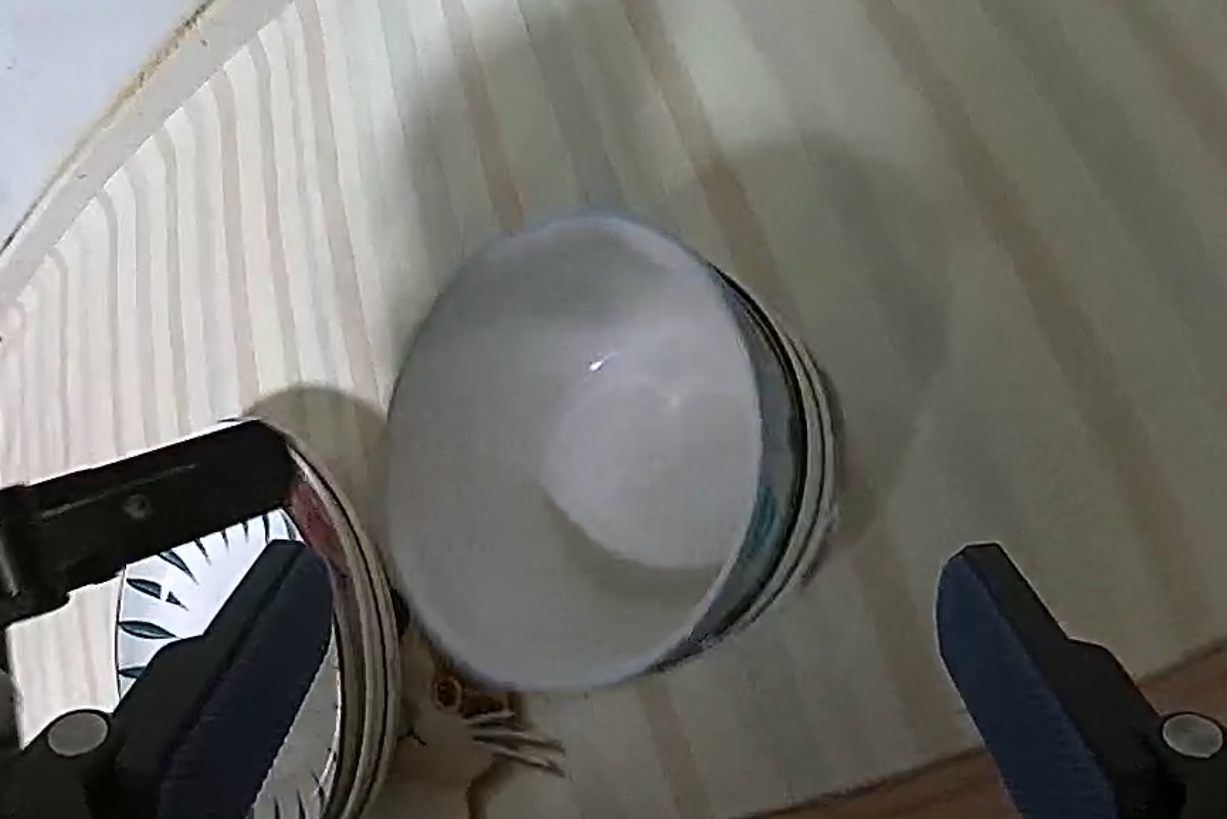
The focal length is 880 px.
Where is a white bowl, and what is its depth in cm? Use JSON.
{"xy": [593, 481], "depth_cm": 25.7}
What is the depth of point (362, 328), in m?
0.383
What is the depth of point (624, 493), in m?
0.255
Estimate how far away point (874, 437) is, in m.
0.263
